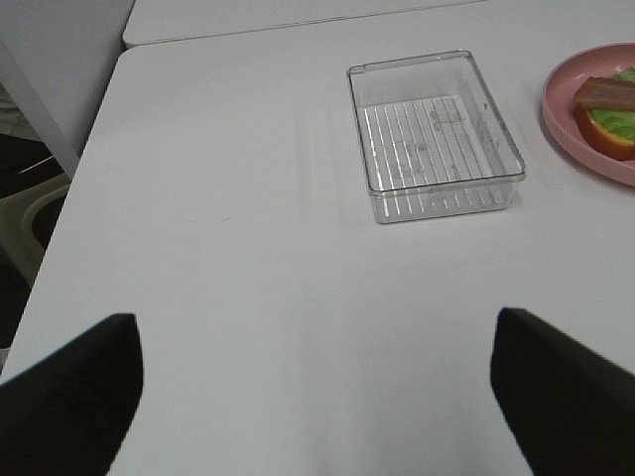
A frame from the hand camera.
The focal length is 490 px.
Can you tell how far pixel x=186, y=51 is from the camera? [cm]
67.8 cm.

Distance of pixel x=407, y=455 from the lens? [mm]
323 mm.

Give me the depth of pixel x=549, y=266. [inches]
15.9 in.

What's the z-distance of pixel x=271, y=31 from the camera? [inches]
27.1 in.

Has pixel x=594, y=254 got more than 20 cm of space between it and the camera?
Yes.

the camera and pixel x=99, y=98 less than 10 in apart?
No.

